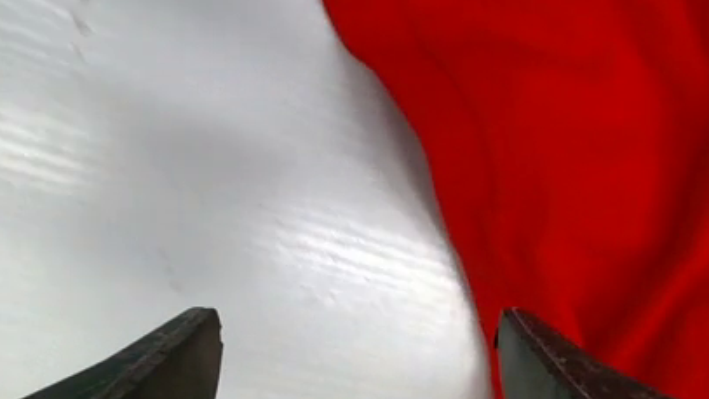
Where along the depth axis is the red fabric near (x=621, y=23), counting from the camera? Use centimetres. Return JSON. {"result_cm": 21.5}
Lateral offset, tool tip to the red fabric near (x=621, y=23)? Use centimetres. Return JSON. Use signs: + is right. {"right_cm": 8.1}
